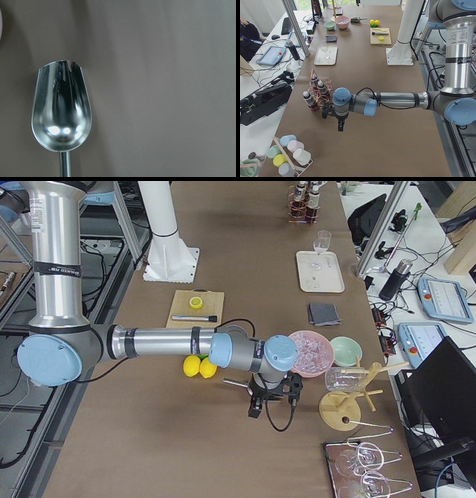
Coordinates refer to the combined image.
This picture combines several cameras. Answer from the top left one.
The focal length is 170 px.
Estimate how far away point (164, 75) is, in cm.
30.1
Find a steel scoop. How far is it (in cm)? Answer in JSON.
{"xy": [61, 107], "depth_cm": 28.4}
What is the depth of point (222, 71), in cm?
30.0
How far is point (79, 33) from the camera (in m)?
0.291
